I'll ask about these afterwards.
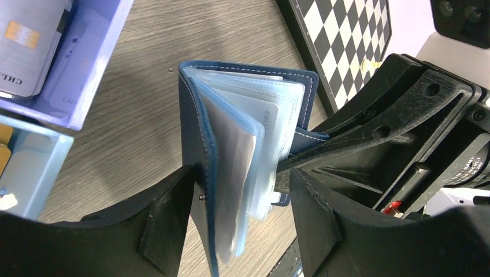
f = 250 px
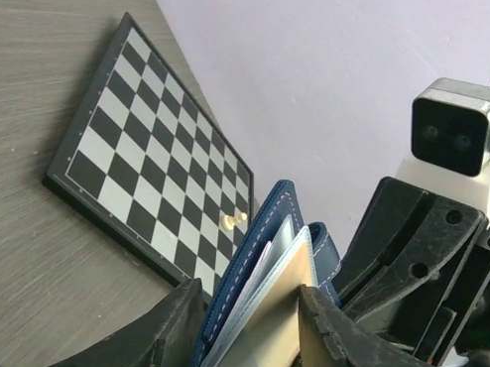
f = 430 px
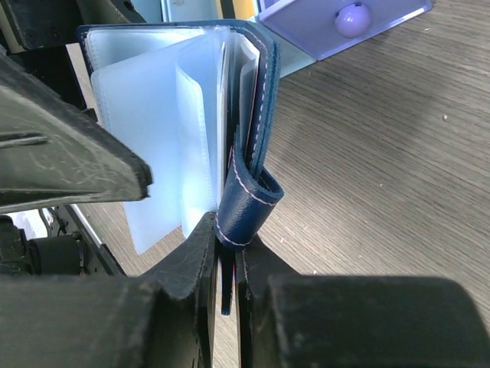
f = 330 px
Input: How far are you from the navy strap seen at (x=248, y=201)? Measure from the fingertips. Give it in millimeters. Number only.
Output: 62
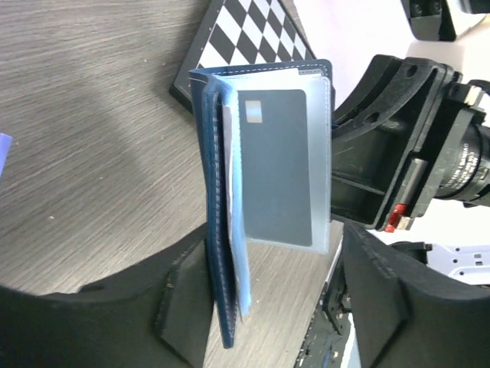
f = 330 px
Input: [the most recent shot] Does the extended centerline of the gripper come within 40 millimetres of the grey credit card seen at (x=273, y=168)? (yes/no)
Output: Yes
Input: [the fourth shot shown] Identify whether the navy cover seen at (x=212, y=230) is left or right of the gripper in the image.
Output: left
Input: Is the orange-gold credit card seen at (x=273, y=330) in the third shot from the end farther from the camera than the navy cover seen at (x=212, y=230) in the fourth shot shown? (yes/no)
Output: Yes
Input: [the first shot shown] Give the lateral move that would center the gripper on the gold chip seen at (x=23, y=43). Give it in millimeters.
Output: left: 103
